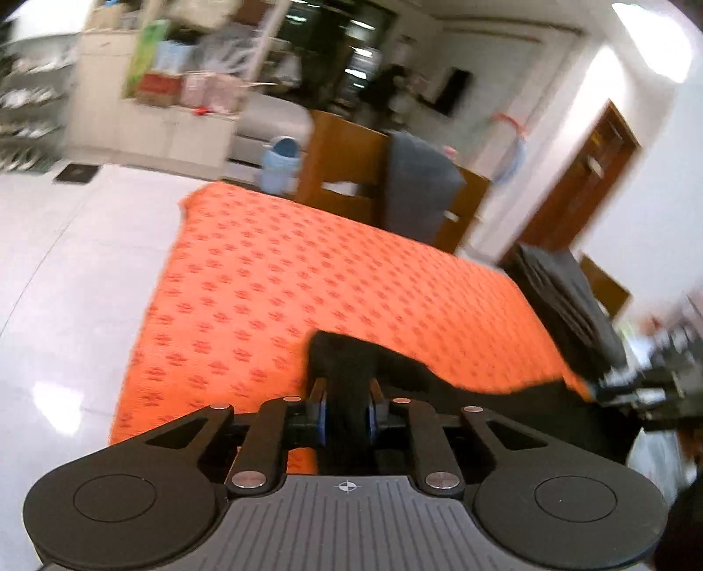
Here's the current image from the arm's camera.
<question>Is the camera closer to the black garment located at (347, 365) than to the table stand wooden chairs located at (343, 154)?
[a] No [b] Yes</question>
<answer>[b]</answer>
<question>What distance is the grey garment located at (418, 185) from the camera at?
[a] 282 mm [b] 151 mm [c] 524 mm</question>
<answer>[c]</answer>
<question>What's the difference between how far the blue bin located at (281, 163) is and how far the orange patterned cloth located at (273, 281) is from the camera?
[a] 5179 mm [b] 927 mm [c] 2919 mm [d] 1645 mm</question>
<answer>[d]</answer>
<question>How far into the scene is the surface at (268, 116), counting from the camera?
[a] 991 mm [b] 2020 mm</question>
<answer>[b]</answer>
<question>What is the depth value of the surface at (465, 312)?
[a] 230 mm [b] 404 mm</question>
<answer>[b]</answer>
